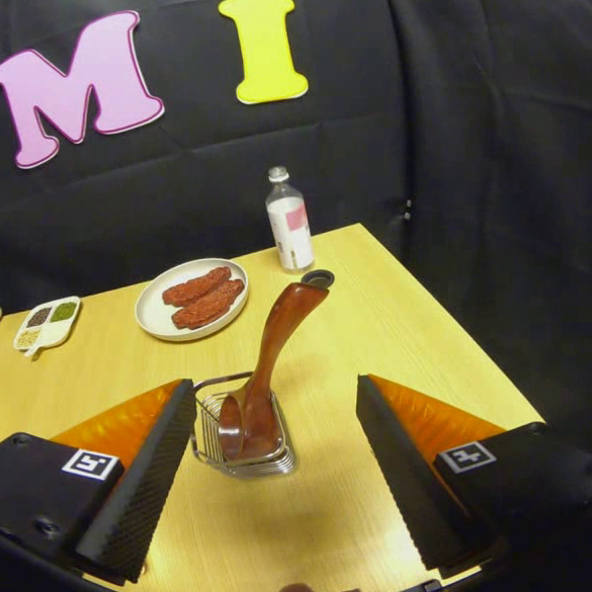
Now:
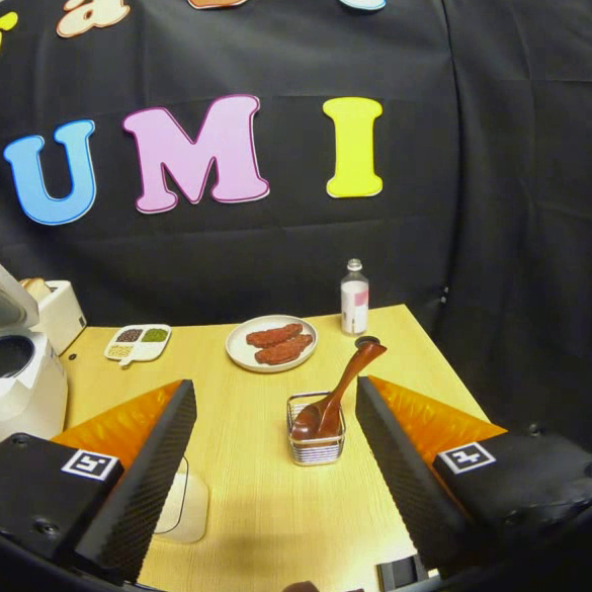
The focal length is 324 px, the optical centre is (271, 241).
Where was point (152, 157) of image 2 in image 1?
[23, 103]
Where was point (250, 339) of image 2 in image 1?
[167, 297]
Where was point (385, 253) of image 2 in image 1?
[324, 163]
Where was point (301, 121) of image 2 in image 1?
[193, 28]
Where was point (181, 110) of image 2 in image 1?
[50, 46]
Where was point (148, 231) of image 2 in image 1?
[36, 189]
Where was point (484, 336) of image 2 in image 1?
[465, 257]
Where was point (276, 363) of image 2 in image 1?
[199, 326]
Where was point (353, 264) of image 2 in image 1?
[276, 173]
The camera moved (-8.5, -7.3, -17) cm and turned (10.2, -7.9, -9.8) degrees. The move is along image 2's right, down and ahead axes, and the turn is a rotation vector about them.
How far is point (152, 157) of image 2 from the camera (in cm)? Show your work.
In image 1: (23, 103)
Lens distortion: too large to triangulate
Estimated depth ≈ 76.2 cm
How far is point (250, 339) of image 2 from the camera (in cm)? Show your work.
In image 1: (167, 297)
Lens distortion: too large to triangulate
Estimated depth ≈ 69.7 cm
